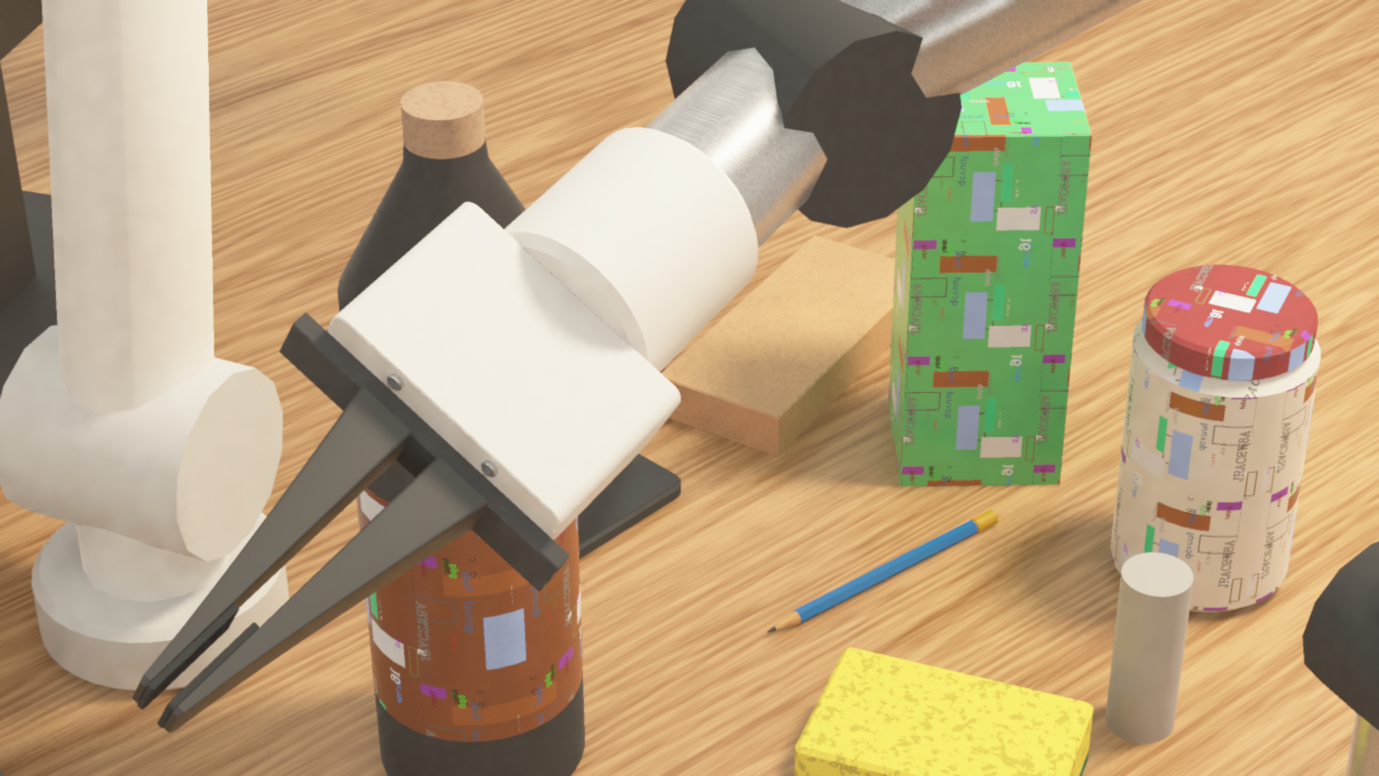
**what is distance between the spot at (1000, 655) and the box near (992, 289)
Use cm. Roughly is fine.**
About 17 centimetres

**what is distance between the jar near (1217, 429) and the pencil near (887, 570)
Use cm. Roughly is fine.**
About 17 centimetres

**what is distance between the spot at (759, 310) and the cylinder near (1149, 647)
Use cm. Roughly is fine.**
About 35 centimetres

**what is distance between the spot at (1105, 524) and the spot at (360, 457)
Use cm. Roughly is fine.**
About 64 centimetres

